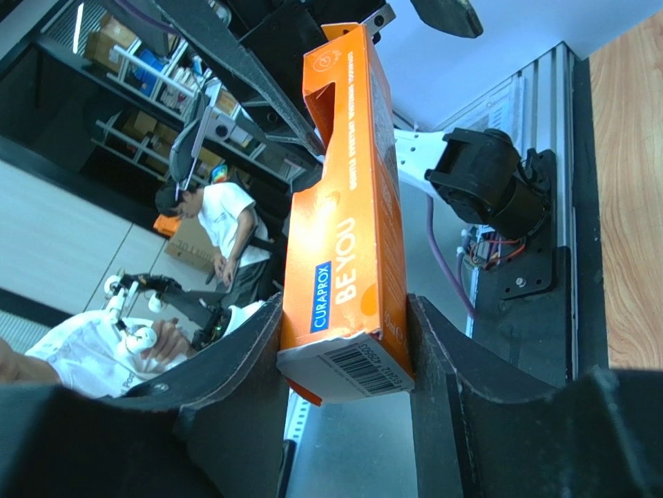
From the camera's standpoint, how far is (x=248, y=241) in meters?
2.56

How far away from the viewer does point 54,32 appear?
3731 millimetres

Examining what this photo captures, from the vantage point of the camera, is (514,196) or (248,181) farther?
(248,181)

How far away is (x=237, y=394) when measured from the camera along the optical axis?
0.211 feet

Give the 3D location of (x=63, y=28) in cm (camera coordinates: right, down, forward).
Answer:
(-223.1, -183.3, 375.5)

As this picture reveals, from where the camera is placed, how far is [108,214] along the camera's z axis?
3.54 metres

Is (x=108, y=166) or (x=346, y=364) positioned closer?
(x=346, y=364)

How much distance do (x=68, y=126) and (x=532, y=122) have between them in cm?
423.1

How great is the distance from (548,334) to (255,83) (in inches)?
15.09

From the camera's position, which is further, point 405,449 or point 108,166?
point 108,166

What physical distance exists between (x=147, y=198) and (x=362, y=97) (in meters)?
4.22

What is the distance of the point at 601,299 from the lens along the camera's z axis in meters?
0.42

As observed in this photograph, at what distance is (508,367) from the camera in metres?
0.08

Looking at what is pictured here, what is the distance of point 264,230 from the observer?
2.65 m

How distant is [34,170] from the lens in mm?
3397

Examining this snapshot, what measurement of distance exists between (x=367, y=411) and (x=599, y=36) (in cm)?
62.6

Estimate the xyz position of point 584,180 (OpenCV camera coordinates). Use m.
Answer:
(0.301, -0.081, 0.513)

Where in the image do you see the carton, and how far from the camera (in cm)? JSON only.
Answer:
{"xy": [348, 218], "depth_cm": 13.1}
